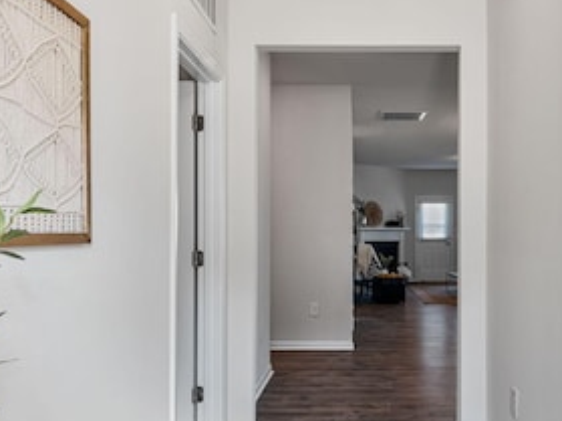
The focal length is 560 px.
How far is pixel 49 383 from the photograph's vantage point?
1.45 m

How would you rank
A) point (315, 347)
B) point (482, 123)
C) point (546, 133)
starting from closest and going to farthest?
point (546, 133), point (482, 123), point (315, 347)

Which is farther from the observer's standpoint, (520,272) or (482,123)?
(482,123)

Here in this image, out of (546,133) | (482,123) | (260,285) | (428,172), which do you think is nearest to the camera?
(546,133)

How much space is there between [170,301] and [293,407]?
1945 millimetres

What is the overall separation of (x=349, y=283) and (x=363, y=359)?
33.4 inches

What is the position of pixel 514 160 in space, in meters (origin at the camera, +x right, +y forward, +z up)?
(1.13, 2.55, 0.24)

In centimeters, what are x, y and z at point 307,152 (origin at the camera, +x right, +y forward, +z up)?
(31, 578, 59)

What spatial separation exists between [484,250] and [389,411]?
133cm

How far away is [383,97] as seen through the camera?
19.8 feet

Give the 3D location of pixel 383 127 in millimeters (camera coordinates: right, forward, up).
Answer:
(1473, 7656, 1142)

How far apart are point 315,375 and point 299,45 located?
2.72 metres

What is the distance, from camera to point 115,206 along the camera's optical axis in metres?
1.85

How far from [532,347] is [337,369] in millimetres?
2763

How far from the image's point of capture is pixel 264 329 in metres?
4.27

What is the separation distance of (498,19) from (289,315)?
3700mm

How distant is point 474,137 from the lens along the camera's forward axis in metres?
3.15

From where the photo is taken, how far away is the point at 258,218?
355 cm

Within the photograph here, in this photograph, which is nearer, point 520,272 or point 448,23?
point 520,272

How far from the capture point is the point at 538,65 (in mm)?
2202

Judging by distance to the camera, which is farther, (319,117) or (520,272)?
(319,117)

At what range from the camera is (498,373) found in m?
2.82

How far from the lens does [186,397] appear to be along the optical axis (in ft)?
10.3
